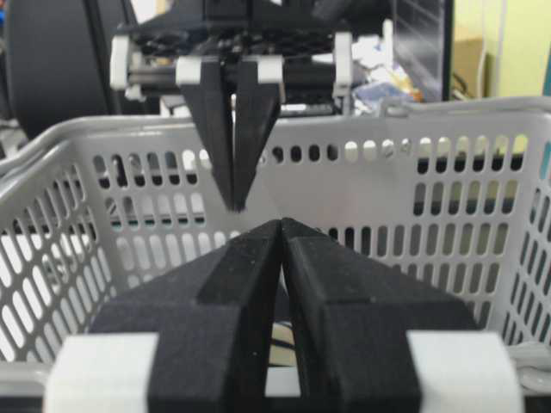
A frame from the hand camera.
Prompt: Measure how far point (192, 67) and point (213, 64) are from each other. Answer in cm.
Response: 1.0

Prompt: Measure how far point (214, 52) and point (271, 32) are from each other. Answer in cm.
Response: 3.2

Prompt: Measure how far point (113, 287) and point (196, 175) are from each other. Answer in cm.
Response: 11.6

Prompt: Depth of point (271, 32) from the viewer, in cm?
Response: 29.2

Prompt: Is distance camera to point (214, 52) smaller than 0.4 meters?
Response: Yes.

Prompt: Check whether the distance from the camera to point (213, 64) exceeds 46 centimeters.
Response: No.

